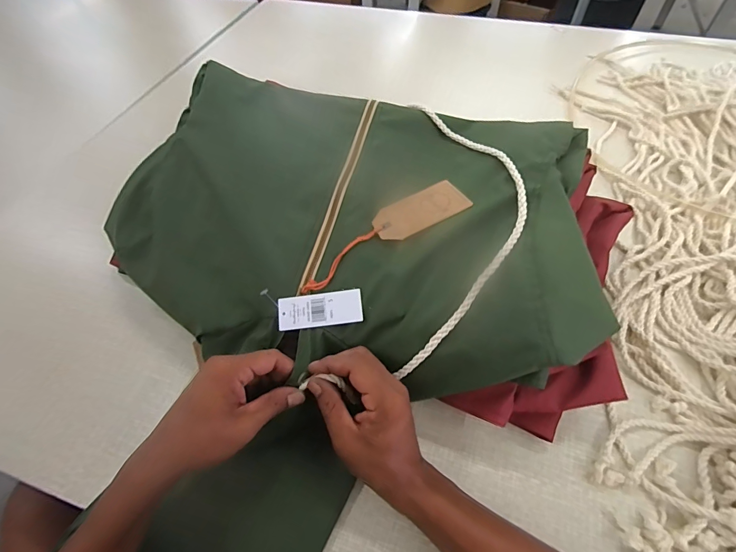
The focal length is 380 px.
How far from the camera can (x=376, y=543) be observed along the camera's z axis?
337 millimetres

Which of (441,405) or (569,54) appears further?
(569,54)

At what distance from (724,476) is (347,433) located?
34.0cm

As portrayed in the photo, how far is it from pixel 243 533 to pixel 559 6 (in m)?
2.213

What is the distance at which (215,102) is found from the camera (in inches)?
19.27

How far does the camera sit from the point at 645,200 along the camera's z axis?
553 mm

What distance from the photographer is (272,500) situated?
0.345m

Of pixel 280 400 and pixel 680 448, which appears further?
pixel 680 448

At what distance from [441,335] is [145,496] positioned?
0.845 ft

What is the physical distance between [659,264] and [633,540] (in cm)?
32.5

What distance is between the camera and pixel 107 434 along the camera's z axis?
390 millimetres

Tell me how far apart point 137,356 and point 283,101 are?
36.2cm

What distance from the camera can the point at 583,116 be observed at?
27.48 inches

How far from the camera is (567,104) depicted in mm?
716

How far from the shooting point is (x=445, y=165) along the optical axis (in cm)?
44.2

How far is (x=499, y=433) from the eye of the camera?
0.388m

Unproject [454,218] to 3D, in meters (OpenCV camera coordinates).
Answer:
(0.088, -0.059, 0.391)

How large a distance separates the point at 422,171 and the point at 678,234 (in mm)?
366

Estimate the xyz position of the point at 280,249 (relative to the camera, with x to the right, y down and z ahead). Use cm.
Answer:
(-9.2, -2.8, 40.0)

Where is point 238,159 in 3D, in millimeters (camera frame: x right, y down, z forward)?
(-148, -134, 436)

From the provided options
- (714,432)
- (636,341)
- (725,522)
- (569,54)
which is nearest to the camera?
(725,522)

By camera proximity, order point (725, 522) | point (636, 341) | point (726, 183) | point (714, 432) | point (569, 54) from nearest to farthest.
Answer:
point (725, 522) → point (714, 432) → point (636, 341) → point (726, 183) → point (569, 54)

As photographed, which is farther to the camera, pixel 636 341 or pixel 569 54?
pixel 569 54
